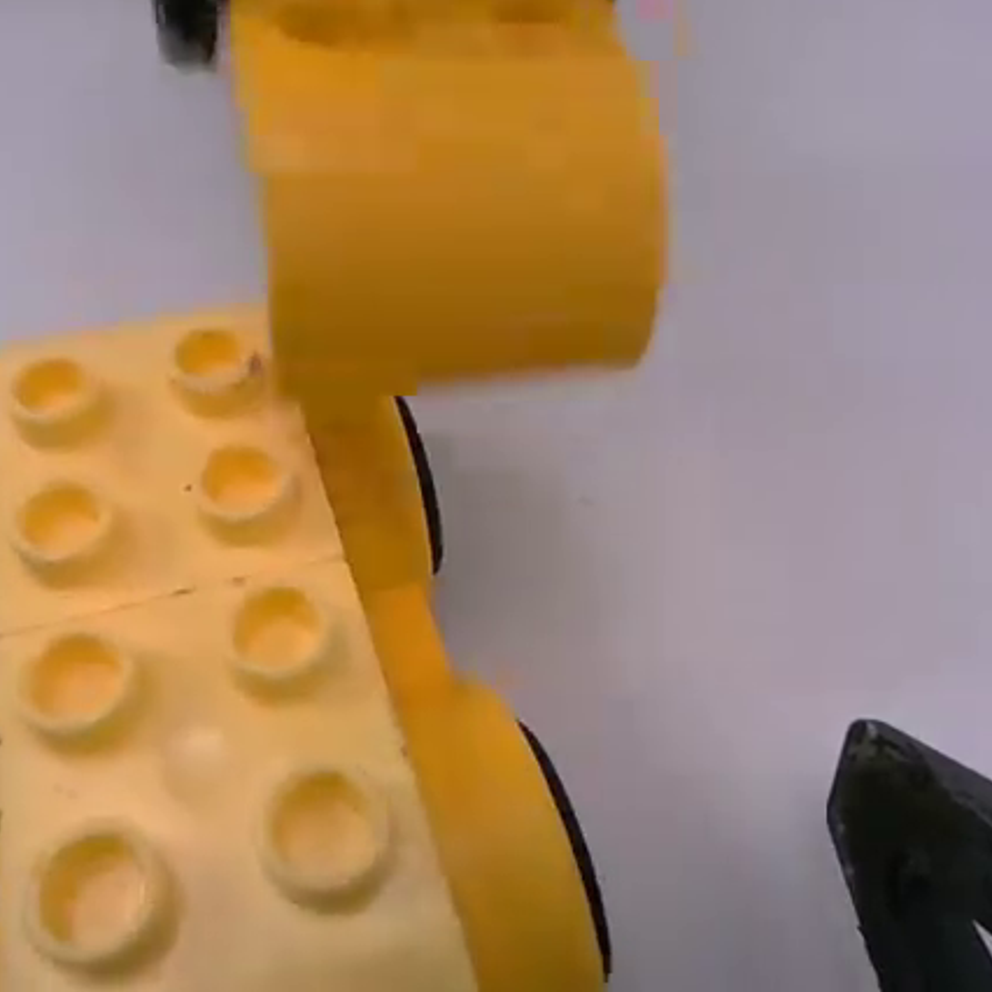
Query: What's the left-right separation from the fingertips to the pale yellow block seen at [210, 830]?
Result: Close to 13 millimetres left.
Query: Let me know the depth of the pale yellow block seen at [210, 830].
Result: Looks like 67 millimetres.
